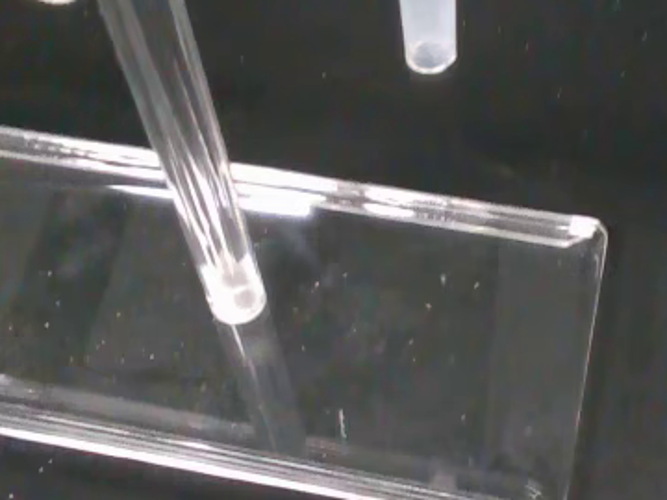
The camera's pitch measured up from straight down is 35 deg.
